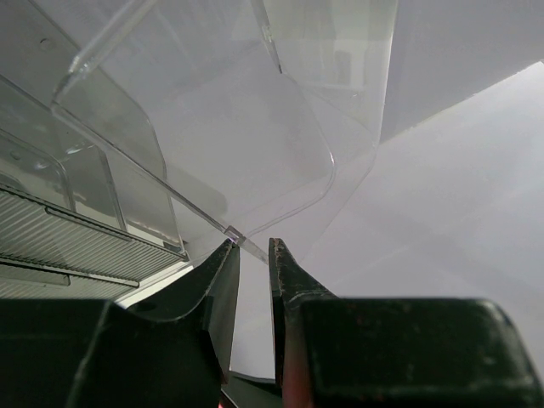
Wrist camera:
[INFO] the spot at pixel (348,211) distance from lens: 76.1 centimeters
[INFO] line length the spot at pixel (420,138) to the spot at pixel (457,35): 24.4 centimeters
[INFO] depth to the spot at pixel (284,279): 9.5 centimeters
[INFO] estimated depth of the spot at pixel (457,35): 55.9 centimeters
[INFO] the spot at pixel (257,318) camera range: 74.3 centimeters
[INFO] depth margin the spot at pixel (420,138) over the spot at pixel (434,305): 72.7 centimeters
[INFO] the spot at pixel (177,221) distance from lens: 68.3 centimeters
